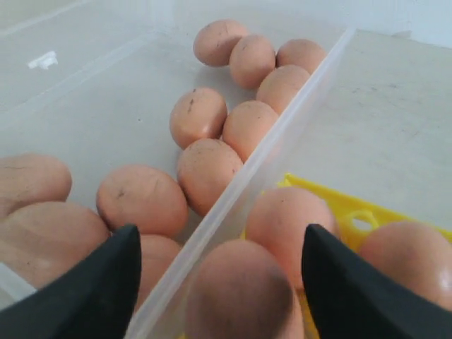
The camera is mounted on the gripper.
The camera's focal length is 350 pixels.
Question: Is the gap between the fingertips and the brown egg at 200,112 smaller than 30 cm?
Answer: Yep.

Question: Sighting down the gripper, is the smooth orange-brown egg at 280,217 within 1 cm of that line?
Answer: Nope.

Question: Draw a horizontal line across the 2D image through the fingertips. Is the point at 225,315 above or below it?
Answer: Below.

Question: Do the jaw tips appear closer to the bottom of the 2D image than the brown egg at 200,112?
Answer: Yep.

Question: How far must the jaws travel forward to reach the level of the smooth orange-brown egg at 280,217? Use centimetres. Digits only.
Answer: 2.9

